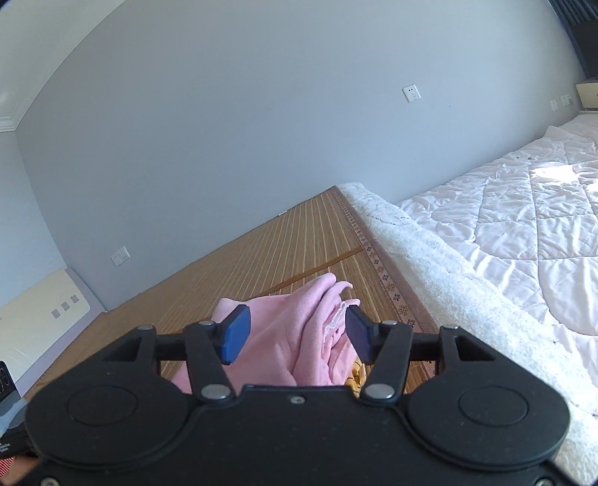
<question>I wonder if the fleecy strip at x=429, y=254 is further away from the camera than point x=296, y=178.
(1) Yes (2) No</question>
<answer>2</answer>
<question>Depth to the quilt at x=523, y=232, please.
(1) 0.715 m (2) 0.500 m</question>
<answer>1</answer>
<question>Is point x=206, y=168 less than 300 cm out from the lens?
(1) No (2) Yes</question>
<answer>2</answer>
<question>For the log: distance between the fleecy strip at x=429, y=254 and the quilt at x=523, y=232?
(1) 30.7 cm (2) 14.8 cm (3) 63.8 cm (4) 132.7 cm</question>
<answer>3</answer>
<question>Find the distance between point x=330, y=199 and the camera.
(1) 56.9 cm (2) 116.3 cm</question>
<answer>2</answer>
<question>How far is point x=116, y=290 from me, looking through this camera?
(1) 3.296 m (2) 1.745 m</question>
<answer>2</answer>
